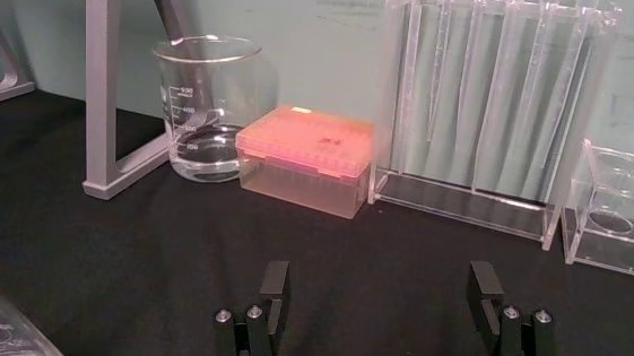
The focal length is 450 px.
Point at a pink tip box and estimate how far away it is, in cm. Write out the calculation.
Pixel: (302, 156)
Edges: (236, 143), (368, 172)
Apparent size = √((368 - 236)² + (172 - 143)²) = 135 px
True size ≈ 11.8 cm
Distance from the camera = focal length · true size / apparent size = 450 · 11.8 / 135 = 39.3 cm
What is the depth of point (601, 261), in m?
0.333
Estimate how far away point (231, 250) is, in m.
0.329
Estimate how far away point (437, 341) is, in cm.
26.7
